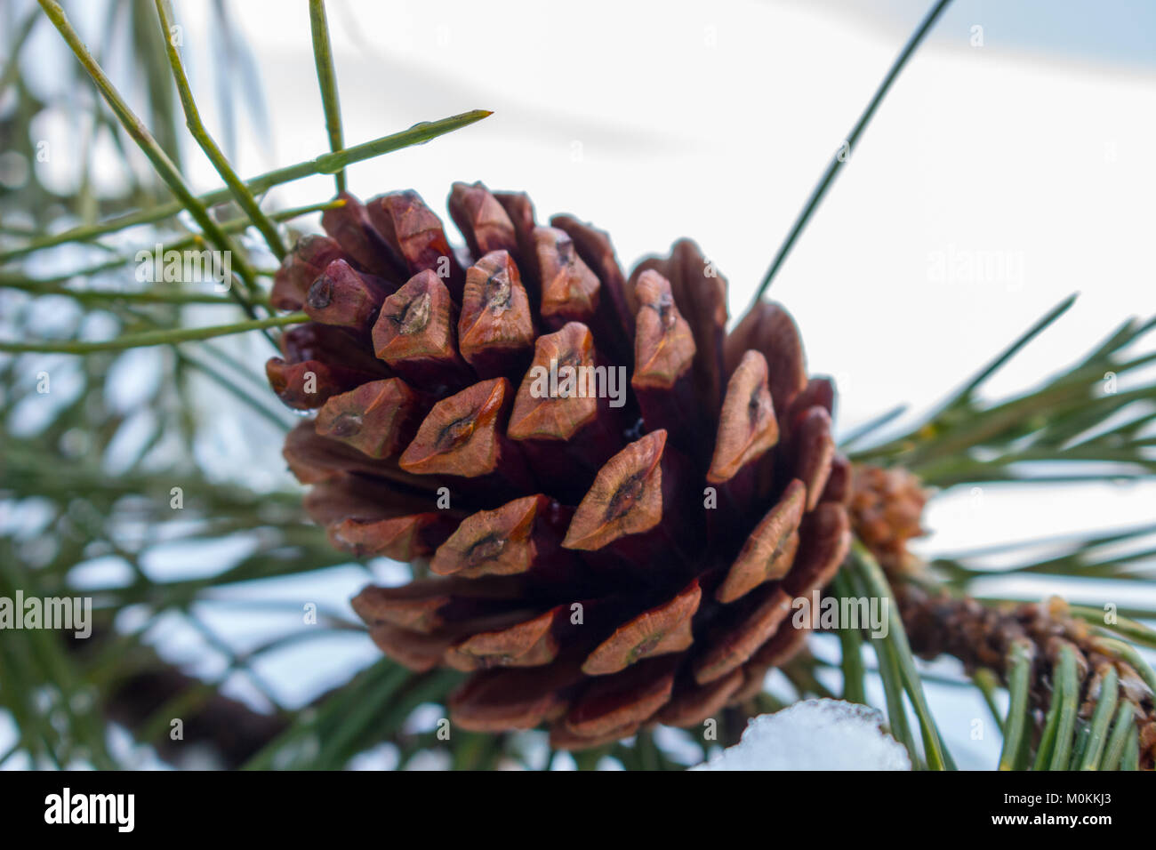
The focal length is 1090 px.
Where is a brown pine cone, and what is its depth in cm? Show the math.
Position in the image: (558, 469)
Opposite edges: (300, 243), (790, 654)
Size in pixels = √((790 - 300)² + (654 - 243)²) = 640 px
True size ≈ 6.3 cm
Distance = focal length × true size / size in pixels = 1090 × 6.3 / 640 = 10.7 cm
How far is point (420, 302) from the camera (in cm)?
9.7
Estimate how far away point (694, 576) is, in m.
0.11
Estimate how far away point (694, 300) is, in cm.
11.8
